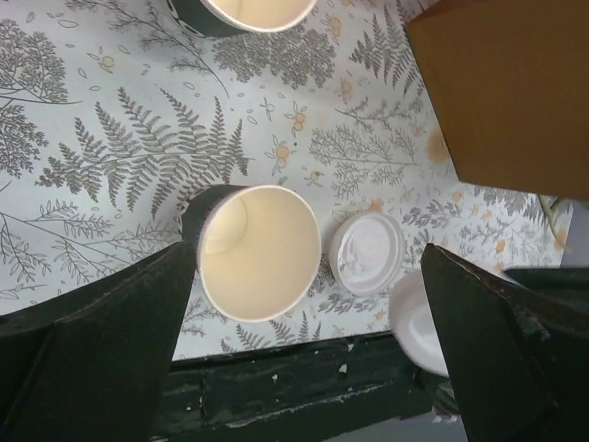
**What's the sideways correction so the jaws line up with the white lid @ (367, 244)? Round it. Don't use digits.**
right by six centimetres

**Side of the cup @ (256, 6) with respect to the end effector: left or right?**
left

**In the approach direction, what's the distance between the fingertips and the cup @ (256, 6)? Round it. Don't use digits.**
twenty-one centimetres

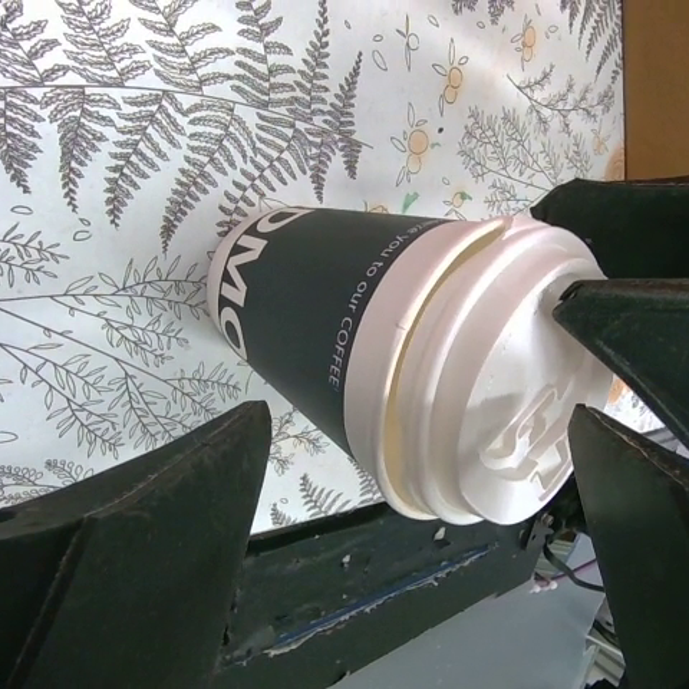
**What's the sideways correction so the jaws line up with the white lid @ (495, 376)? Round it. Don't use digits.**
right by two centimetres

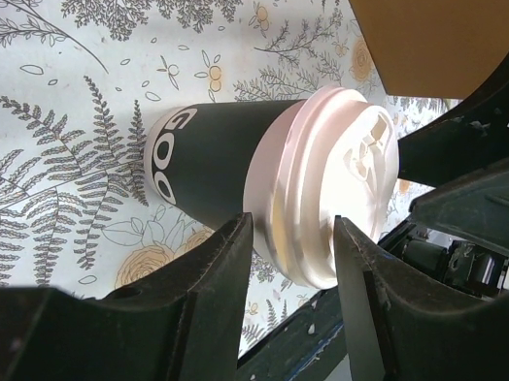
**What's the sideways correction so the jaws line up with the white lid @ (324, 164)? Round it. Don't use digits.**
right by one centimetre

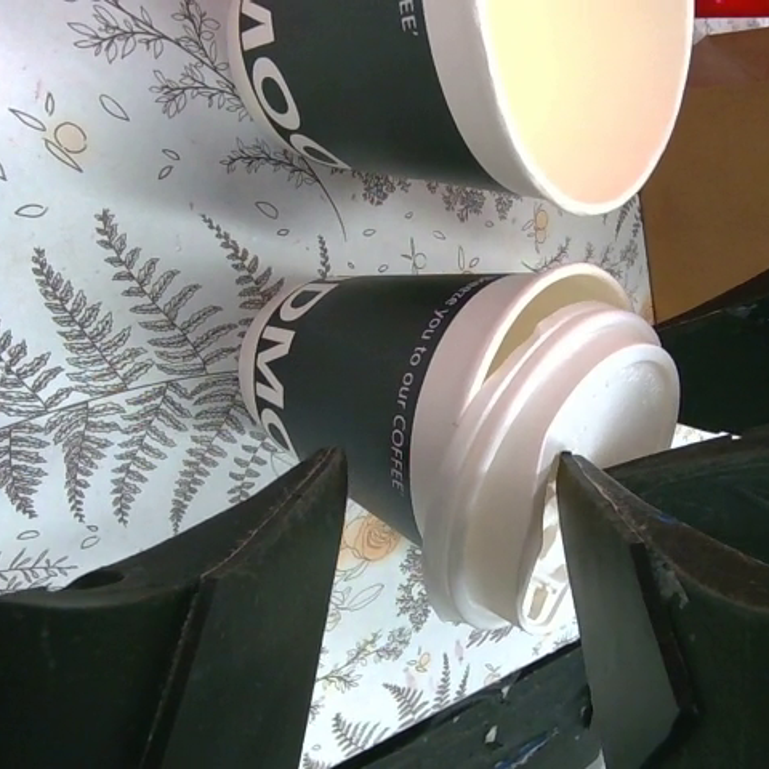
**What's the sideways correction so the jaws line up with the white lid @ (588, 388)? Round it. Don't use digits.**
right by three centimetres

